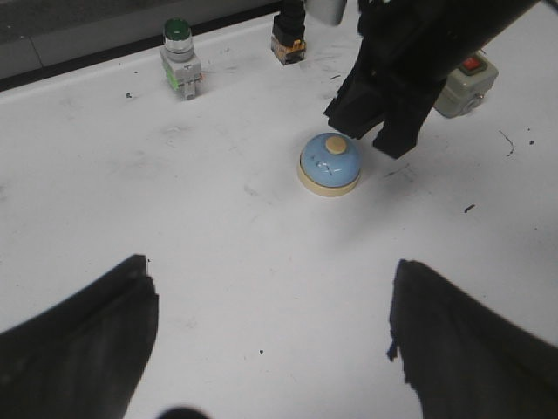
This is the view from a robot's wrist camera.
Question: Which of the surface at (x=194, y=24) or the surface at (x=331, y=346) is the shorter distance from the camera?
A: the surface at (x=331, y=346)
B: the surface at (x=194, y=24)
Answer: A: the surface at (x=331, y=346)

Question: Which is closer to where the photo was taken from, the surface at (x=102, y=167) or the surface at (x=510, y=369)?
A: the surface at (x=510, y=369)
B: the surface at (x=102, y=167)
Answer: A: the surface at (x=510, y=369)

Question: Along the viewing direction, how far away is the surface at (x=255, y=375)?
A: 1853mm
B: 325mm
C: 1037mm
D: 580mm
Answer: B: 325mm

